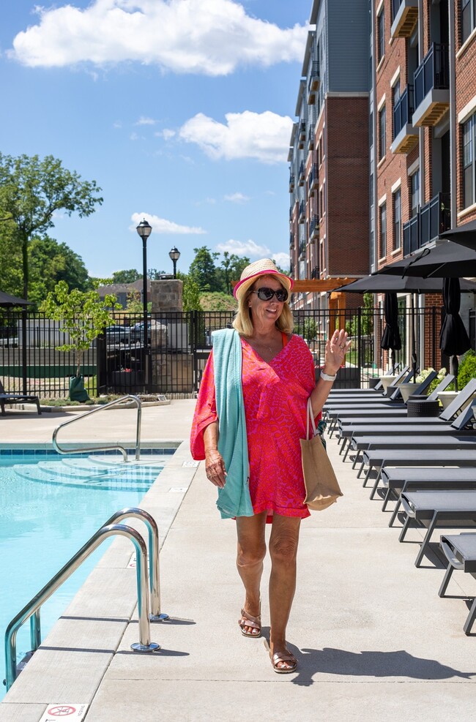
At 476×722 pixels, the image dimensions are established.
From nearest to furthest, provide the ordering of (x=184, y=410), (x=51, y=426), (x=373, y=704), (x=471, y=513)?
(x=373, y=704), (x=471, y=513), (x=51, y=426), (x=184, y=410)

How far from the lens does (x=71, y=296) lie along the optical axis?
19.8 m

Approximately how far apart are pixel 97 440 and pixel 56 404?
6.74 m

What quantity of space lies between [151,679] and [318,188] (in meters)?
47.7

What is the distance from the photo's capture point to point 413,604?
4770mm

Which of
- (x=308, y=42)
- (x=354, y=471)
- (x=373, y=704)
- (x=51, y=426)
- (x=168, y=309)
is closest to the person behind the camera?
(x=373, y=704)

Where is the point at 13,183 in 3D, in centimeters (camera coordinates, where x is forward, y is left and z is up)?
(5134, 1467, 1158)

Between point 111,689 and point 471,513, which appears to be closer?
point 111,689

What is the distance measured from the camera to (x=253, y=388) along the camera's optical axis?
156 inches

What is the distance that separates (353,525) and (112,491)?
4300mm

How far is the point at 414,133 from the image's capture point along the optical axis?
74.1ft

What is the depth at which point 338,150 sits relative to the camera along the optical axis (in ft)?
141

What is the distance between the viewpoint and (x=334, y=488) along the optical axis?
3898mm

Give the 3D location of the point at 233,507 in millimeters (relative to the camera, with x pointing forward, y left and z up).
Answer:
(3945, 24, -736)

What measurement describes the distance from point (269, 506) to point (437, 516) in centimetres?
195

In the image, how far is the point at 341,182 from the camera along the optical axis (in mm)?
43344

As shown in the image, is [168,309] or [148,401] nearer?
[148,401]

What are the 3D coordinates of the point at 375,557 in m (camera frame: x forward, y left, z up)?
(5.87, -1.03, -1.47)

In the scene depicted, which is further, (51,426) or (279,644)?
(51,426)

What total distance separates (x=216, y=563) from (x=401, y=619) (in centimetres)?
163

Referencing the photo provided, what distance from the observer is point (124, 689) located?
3578 mm

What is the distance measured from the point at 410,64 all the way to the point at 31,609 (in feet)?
78.8

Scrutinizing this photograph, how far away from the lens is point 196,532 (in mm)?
6656
